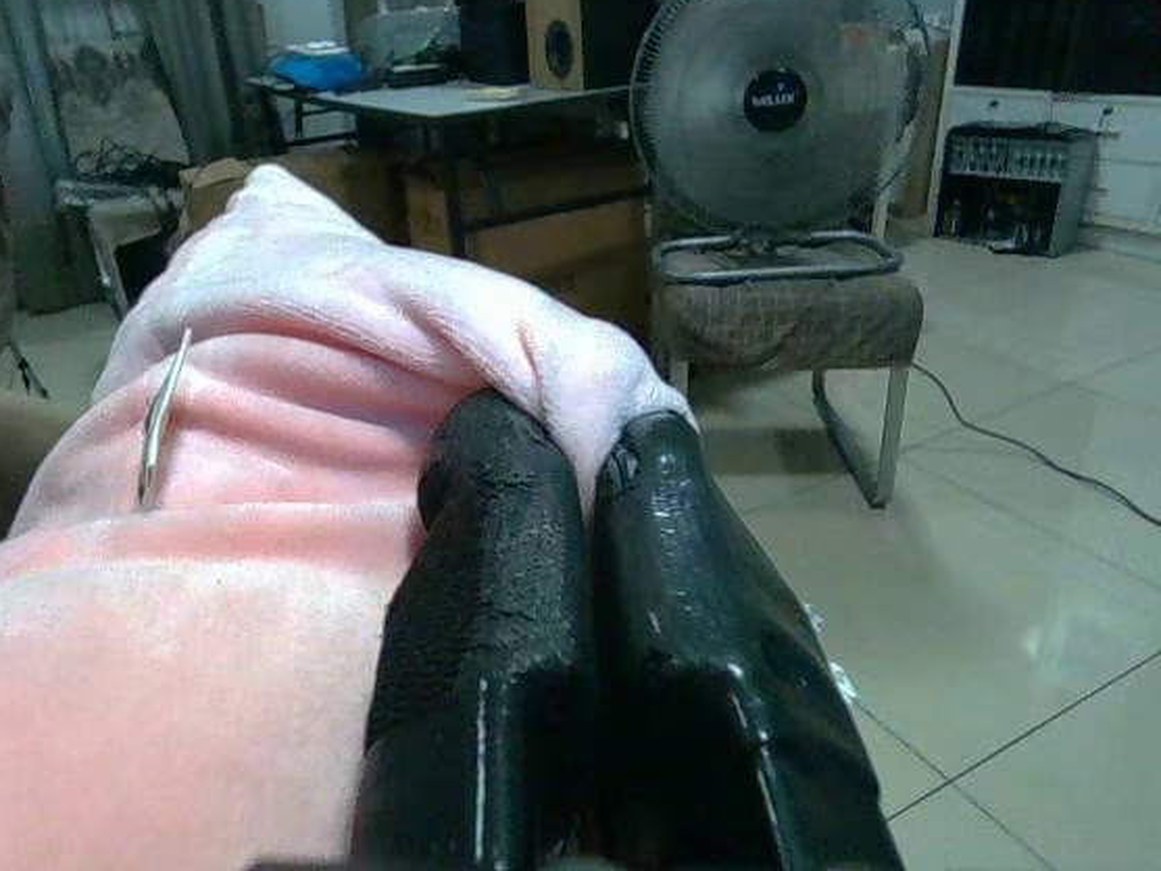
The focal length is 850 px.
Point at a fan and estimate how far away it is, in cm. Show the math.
Pixel: (780, 90)
Edge pixels: (630, 110), (918, 110)
Span in pixels = 918 - 630 = 288 px
True span ≈ 45.8 cm
Depth = focal length × true span / span in pixels = 850 × 45.8 / 288 = 135.2 cm
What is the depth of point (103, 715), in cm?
7.9
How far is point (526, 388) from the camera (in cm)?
9.0
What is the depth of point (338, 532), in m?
0.10
